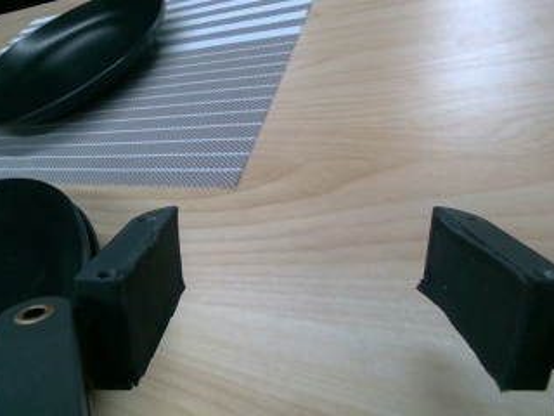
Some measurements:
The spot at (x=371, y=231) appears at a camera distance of 16.6 centimetres.
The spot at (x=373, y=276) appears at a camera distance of 15.3 centimetres.
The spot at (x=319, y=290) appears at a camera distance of 15.7 centimetres.
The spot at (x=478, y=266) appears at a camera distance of 7.8 centimetres.
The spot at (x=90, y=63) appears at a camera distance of 36.4 centimetres.
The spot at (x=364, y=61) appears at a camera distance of 24.1 centimetres.
